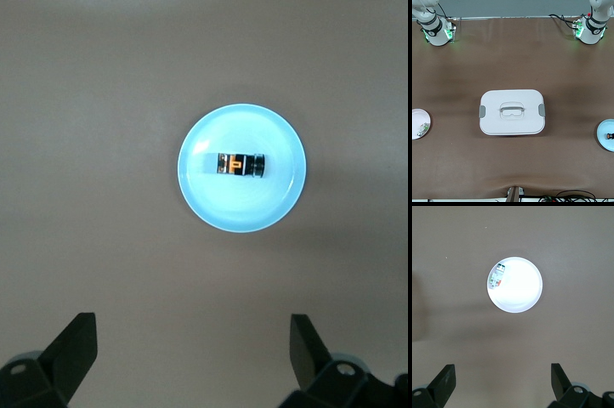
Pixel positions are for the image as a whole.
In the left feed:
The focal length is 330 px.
distance from camera to the surface at x=0, y=349: 56.9 cm.
the switch at x=241, y=165 depth: 45.8 cm.
depth reading for the plate at x=236, y=204: 49.8 cm.
the surface at x=105, y=17 z distance from camera: 47.8 cm.
